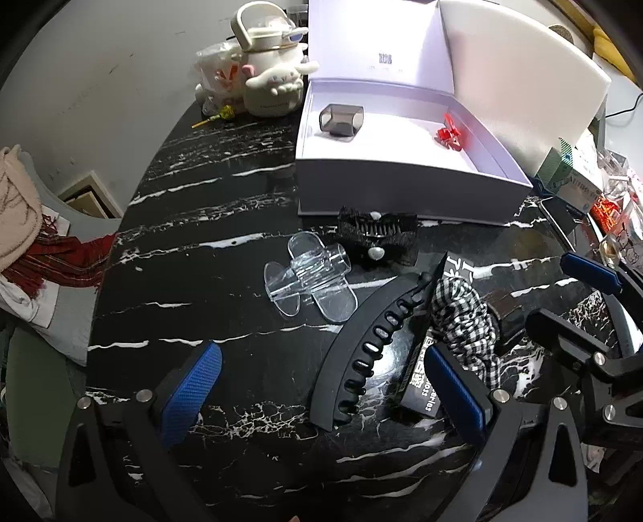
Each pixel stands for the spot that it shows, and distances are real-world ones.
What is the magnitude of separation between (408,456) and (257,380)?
4.31 inches

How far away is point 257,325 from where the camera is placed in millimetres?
163

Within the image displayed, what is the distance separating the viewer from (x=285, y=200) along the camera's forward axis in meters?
0.223

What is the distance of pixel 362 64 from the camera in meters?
0.258

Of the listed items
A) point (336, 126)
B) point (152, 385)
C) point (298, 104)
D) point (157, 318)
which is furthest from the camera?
point (298, 104)

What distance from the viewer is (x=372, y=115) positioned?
312mm

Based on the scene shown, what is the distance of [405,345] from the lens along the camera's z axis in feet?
0.503

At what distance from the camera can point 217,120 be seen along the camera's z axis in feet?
1.107

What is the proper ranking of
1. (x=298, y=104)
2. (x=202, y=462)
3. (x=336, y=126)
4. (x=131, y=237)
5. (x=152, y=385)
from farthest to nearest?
(x=298, y=104), (x=336, y=126), (x=131, y=237), (x=152, y=385), (x=202, y=462)

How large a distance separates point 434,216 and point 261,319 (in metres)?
0.175

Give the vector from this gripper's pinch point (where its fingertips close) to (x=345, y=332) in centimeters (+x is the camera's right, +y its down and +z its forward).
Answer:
(1.5, 0.2, 1.5)

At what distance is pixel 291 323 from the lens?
16.3 cm

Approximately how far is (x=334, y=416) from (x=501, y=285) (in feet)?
0.567

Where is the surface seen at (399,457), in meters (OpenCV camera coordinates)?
(0.049, 0.115, 0.115)

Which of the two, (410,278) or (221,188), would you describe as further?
(221,188)

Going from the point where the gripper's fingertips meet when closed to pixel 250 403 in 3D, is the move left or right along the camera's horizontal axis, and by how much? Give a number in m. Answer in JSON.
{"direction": "left", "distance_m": 0.044}

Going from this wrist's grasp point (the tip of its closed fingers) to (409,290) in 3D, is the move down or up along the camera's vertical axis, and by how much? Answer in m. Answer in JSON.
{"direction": "up", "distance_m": 0.022}

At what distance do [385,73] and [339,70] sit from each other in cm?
6.6

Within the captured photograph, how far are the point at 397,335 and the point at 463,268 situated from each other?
7.0cm

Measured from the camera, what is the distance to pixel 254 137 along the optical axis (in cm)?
29.2

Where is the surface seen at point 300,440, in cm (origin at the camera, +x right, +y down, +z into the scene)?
(-1.2, 10.2, 12.4)

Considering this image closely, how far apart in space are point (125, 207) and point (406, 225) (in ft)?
3.100

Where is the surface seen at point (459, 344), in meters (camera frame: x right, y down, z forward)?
(0.077, 0.040, 0.117)

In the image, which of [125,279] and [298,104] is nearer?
[125,279]

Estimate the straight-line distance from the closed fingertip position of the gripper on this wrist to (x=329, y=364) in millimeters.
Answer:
20

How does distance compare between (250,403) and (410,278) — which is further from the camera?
(410,278)

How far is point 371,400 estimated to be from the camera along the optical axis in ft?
0.446
